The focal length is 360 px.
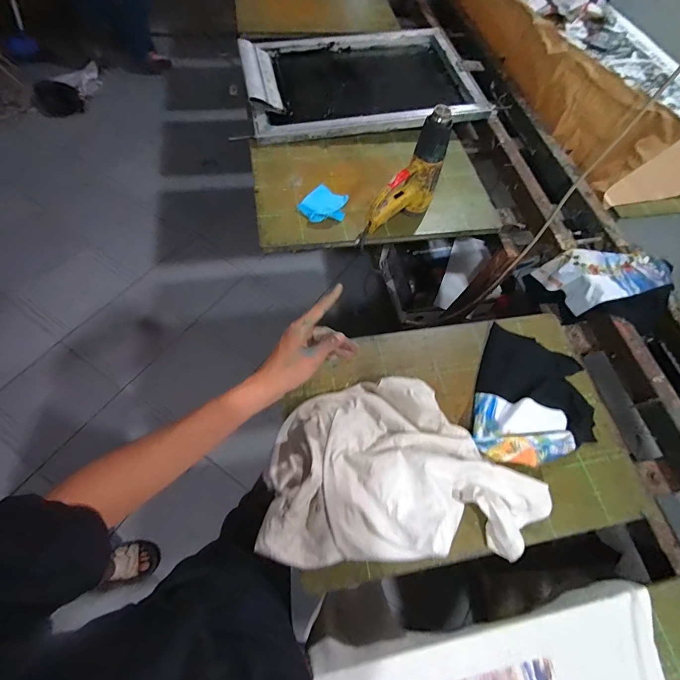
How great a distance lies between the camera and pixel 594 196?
887 millimetres

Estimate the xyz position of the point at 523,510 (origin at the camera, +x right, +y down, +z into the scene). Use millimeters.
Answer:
(282, 262, 551)

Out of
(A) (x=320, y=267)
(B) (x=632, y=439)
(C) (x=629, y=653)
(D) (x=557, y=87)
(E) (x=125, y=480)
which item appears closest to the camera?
(E) (x=125, y=480)

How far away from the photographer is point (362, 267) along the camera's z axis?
1817mm

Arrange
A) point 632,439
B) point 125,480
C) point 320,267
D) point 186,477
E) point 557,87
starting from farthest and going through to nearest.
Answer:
point 320,267 > point 186,477 > point 557,87 > point 632,439 > point 125,480

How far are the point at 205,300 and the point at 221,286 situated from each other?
0.106m

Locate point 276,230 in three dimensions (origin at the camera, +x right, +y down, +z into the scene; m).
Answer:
(-0.144, -0.248, 0.814)

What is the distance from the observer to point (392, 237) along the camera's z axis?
83.9cm

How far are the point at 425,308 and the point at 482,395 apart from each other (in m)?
0.701

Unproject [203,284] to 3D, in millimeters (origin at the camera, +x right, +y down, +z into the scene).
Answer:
(-704, -285, 1850)

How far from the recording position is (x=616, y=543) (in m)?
1.080

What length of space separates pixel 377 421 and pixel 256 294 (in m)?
1.441

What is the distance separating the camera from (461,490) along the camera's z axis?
22.77 inches

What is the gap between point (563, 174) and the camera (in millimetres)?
948

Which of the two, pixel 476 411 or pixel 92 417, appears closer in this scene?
pixel 476 411

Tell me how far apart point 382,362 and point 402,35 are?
113.0 cm

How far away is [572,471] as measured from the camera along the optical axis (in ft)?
1.965

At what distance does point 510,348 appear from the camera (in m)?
0.719

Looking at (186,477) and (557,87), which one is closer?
(557,87)

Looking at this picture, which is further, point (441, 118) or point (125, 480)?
point (441, 118)

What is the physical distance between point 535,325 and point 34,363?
190.5 centimetres

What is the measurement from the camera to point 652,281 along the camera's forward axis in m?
0.765

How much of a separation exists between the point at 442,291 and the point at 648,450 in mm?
738
